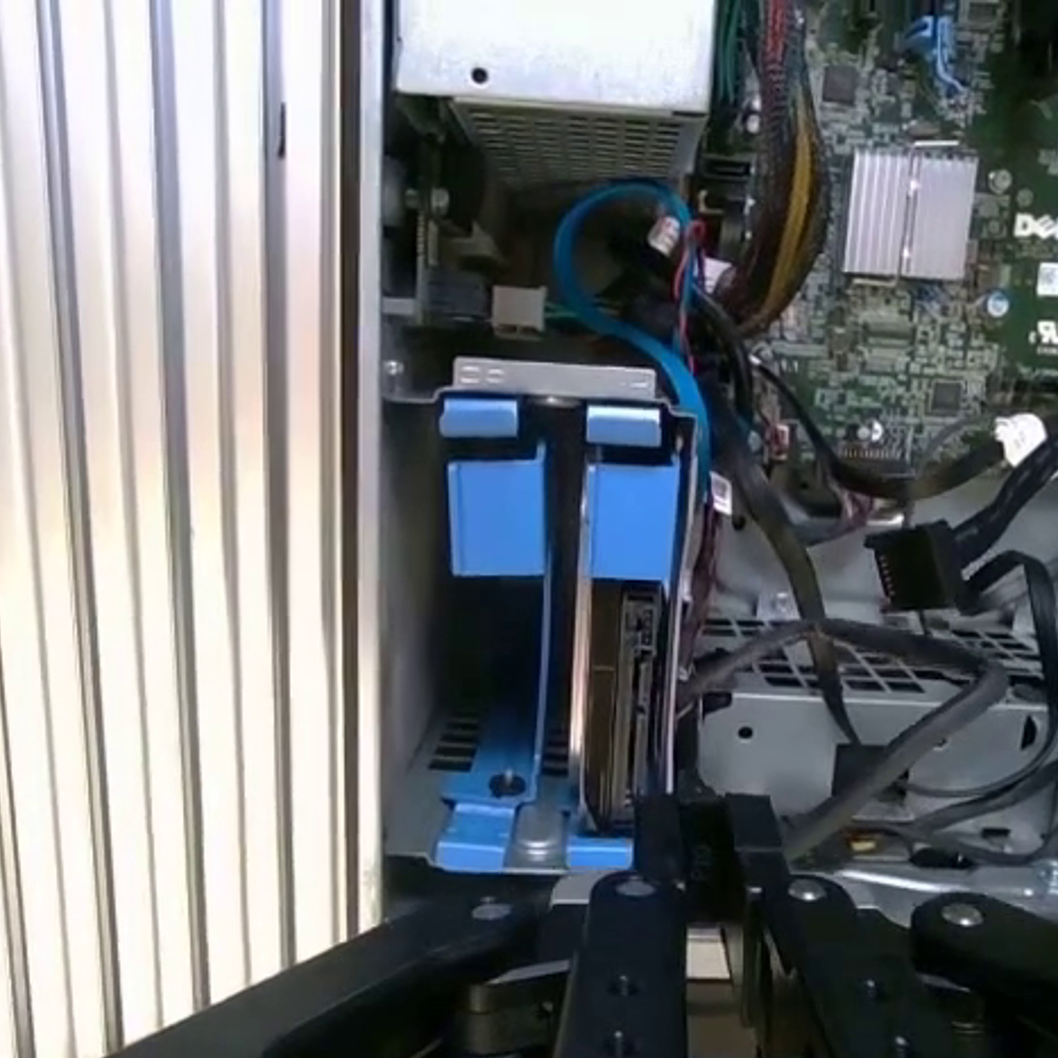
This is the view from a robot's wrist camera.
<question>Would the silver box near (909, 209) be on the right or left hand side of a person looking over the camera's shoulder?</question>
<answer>Right.</answer>
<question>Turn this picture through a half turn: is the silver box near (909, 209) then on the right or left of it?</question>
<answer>Left.</answer>
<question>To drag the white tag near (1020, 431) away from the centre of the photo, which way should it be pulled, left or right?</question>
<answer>Right.</answer>
